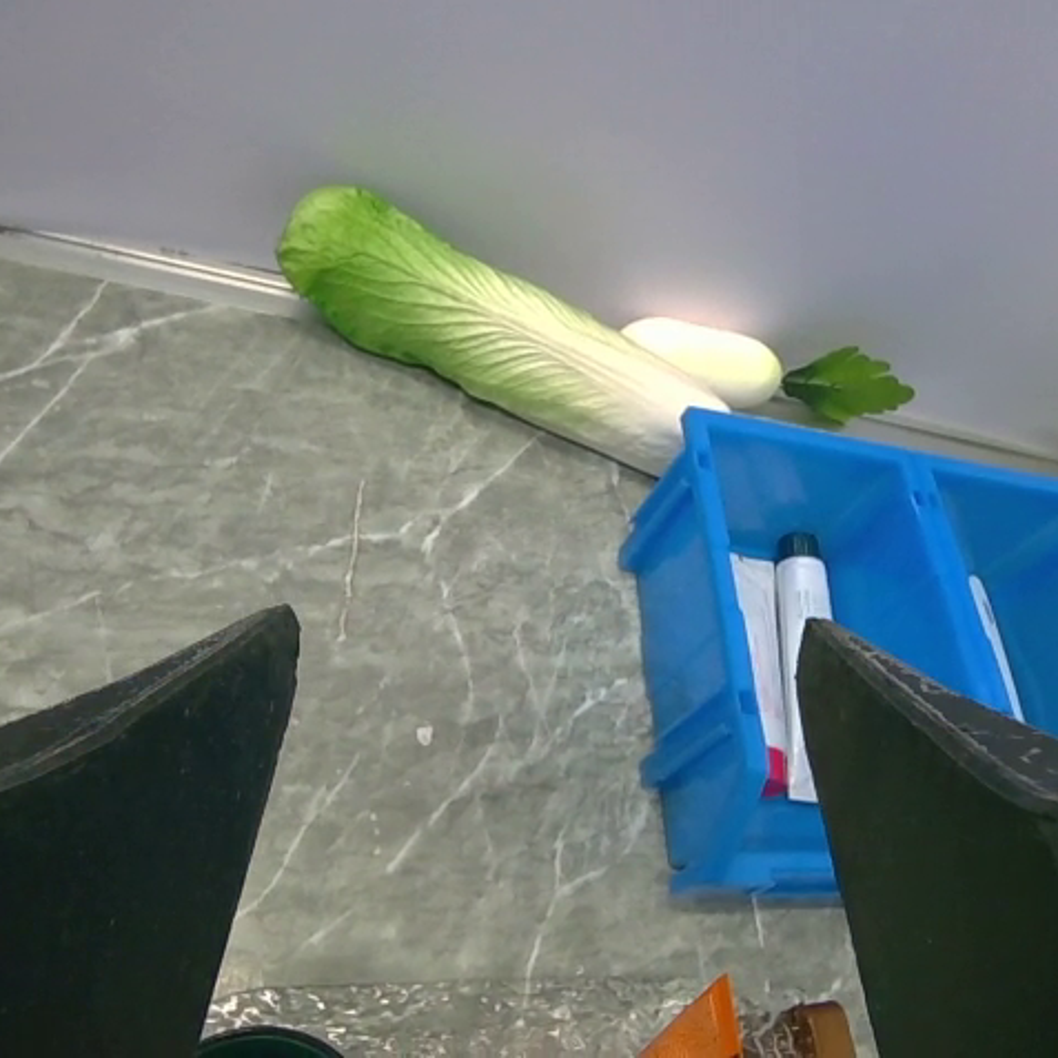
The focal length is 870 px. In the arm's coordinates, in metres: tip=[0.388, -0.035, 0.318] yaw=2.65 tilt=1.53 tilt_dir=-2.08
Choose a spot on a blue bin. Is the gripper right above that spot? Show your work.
Blue bin: pixel (906, 524)
Going straight down, the gripper lands at: (329, 961)
Offset right in the picture ≈ 0.274 m
Offset up in the picture ≈ 0.235 m
Picture right, in the arm's axes = (cos(yaw), sin(yaw)) = (cos(2.65), sin(2.65)) = (-0.882, 0.472)
Picture up, in the arm's axes = (-sin(yaw), cos(yaw)) = (-0.472, -0.882)
Move = offset right · picture right + offset up · picture up = 0.274 · (-0.882, 0.472) + 0.235 · (-0.472, -0.882) = (-0.353, -0.078) m
Goal = tip + move = (0.388, -0.035) + (-0.353, -0.078) = (0.035, -0.113) m
Distance to move = √((-0.353)² + (-0.078)²) = 0.362 m
Lined up (within 0.02 m)? 0.362 ≥ 0.02, so no
